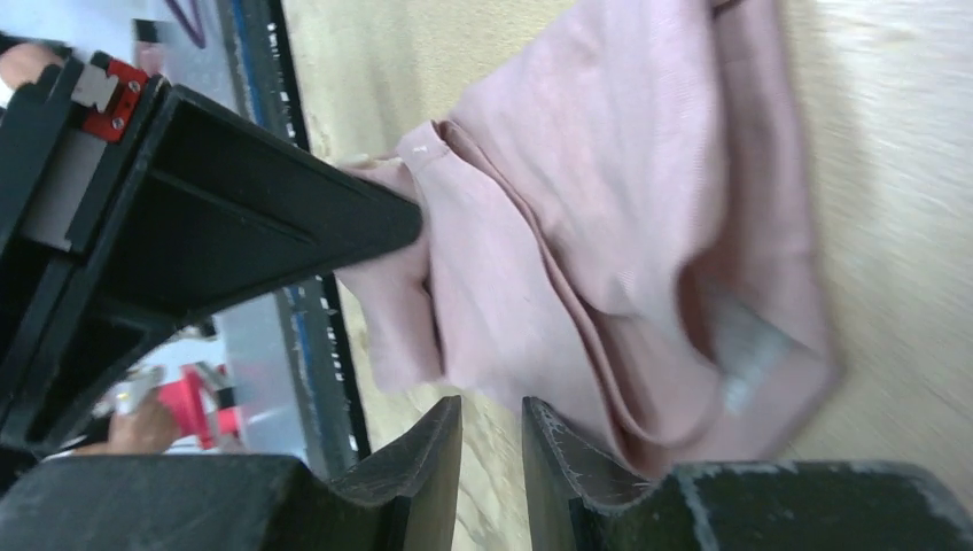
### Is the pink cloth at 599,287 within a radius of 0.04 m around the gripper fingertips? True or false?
false

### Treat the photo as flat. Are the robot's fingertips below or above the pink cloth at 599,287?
below

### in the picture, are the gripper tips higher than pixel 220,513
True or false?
true

